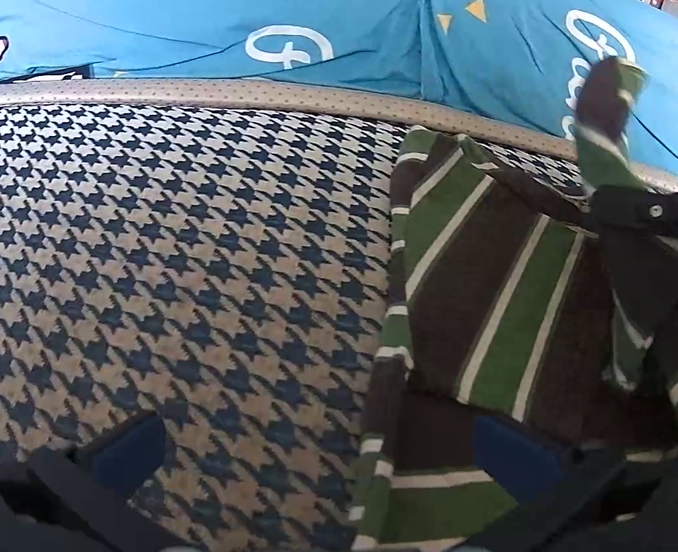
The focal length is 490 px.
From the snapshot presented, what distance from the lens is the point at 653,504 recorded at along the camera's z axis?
2.46 inches

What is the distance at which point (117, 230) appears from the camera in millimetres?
280

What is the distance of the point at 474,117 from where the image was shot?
0.41 m

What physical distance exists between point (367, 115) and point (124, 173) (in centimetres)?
20.4

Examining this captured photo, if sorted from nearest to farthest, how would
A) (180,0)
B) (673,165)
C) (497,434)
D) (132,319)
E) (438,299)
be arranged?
(497,434) < (132,319) < (438,299) < (180,0) < (673,165)

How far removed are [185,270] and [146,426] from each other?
153 millimetres

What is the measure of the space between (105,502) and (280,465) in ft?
0.45

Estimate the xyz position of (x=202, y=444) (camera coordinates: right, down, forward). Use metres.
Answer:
(-0.059, 0.072, 0.198)

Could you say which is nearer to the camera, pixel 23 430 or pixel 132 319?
pixel 23 430

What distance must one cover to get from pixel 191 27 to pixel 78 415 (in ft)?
1.14

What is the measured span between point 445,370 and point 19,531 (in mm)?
204

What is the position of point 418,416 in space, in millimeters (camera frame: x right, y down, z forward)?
(37, 65, 218)

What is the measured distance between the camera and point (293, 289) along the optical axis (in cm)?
26.6

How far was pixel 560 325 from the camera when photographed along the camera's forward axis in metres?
0.27

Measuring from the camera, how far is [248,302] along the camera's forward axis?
0.26 m

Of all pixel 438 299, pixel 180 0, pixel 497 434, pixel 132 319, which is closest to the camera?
pixel 497 434

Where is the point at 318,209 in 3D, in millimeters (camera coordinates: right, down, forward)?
(-13, -42, 310)

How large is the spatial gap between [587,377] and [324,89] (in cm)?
30.8

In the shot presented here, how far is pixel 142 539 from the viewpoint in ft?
0.20

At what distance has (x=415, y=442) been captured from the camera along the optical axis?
210 mm

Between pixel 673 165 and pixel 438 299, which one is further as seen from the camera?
pixel 673 165

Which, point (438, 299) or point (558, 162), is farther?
point (558, 162)

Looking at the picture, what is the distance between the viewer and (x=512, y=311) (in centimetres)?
26.7
